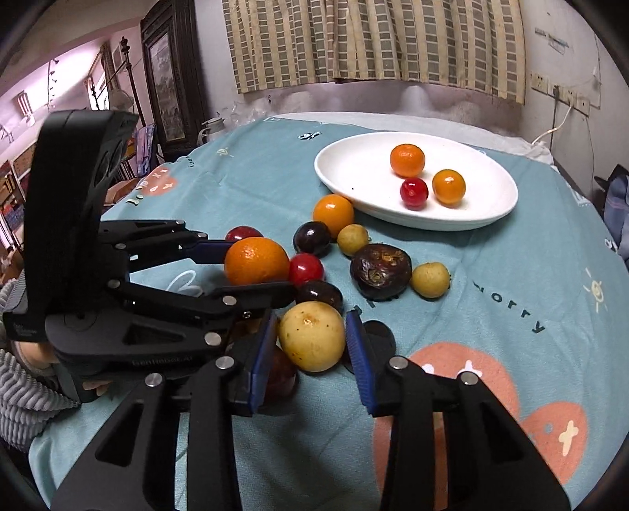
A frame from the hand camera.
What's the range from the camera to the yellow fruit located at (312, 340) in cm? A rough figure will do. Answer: Roughly 11 centimeters.
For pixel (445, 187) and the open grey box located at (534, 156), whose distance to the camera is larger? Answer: I'd need a view that shows the open grey box, and this one doesn't.
